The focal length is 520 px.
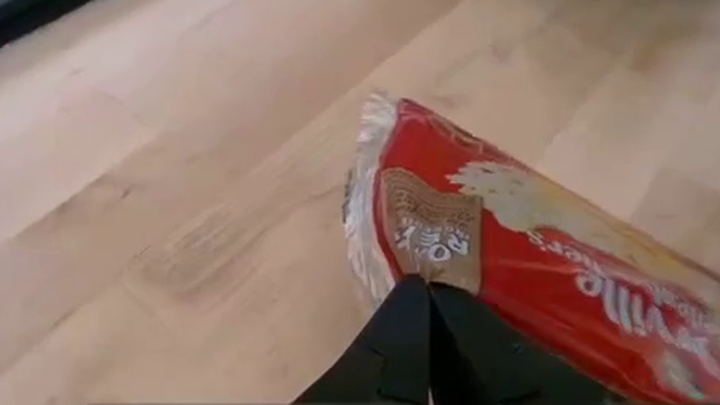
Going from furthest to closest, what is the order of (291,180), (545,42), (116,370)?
(545,42)
(291,180)
(116,370)

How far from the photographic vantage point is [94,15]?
0.932 ft

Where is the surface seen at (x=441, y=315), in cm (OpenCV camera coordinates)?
(1.3, 1.8, 8.3)

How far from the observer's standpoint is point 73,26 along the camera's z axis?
0.278 m

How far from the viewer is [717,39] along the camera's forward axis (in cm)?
28.1

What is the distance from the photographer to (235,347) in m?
0.180

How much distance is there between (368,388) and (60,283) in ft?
0.571

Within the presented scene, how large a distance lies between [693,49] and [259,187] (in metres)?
0.242

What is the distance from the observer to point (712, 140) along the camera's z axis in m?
0.239

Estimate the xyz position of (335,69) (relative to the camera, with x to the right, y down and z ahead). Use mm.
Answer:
(-12, -66, 263)

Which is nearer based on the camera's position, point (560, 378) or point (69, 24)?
point (560, 378)

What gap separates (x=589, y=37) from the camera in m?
0.280

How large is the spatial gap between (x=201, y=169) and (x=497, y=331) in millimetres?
176

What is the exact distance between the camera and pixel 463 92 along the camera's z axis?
10.03 inches

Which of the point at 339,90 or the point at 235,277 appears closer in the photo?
the point at 235,277

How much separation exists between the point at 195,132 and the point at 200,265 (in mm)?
69

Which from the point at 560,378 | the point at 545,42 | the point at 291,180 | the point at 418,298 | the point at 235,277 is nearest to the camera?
the point at 560,378

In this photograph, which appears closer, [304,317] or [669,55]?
[304,317]

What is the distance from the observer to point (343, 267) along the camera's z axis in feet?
0.652

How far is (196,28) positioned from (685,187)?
0.824 ft

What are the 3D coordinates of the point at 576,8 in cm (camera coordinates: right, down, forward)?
(12.3, -11.1, 29.5)

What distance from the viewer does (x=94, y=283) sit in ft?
0.636

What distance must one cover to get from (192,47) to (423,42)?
0.393 ft
